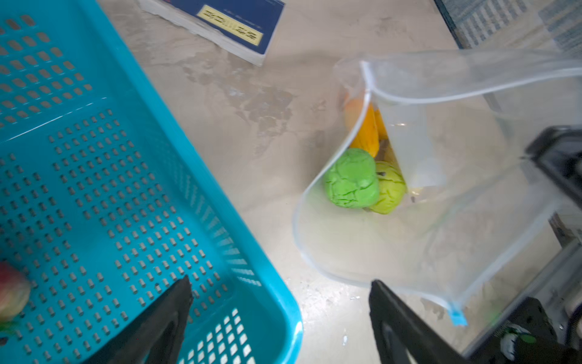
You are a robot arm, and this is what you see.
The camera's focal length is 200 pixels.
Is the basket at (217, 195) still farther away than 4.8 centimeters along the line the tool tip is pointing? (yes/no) Yes
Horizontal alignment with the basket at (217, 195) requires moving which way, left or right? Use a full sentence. With respect to the fingers, the basket at (217, 195) is located on the left.
